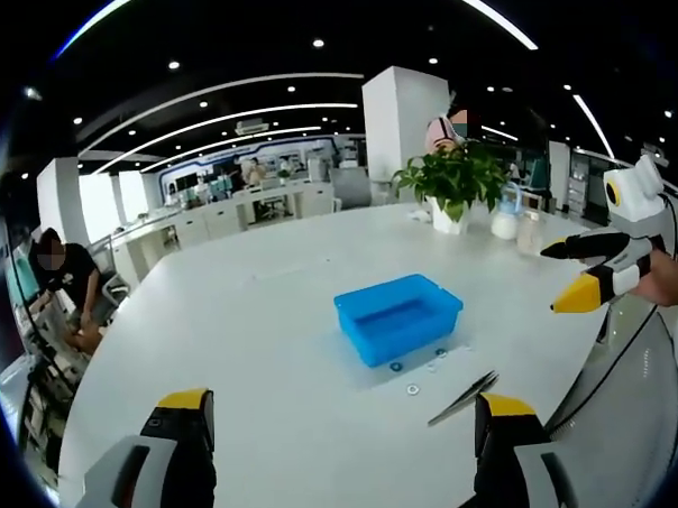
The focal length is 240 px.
What's the distance to the container at pixel <400, 314> from the camera position (centimetres)? Just the number.
38.9
What's the range from the camera to the spot at <500, 172> (centimetres)? Just the number.
63.2
Report the depth value at the tweezers at pixel <463, 398>. Give it in centimetres. Just the number.
22.0
Roughly how far is the container at pixel <400, 314> from the potted plant at pixel <456, 179> in the actual scene (centimetres)? Just the number.
45.4
Which one is more distant from the lens: the spot at <226, 188> or the potted plant at pixel <456, 179>?
spot at <226, 188>
From the camera's point of view, is the spot at <418, 456> or the spot at <308, 416> farther away?
spot at <308, 416>
